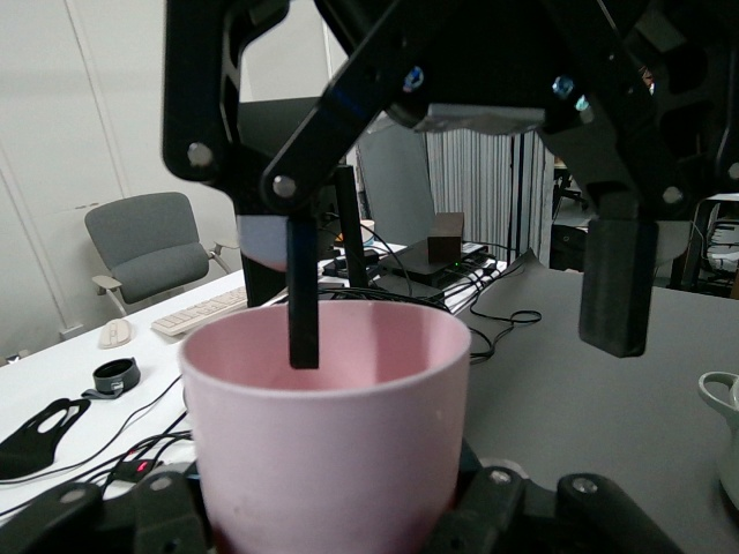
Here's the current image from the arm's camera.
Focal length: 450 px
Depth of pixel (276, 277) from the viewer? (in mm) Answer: About 788 millimetres
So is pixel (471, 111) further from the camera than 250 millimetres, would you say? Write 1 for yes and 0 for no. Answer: 0
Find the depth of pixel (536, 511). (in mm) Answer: About 105 millimetres
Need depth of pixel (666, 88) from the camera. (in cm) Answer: About 15.2 centimetres
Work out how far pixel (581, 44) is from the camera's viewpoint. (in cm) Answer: About 11.7 centimetres
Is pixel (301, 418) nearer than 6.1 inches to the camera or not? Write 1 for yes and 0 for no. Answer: 1
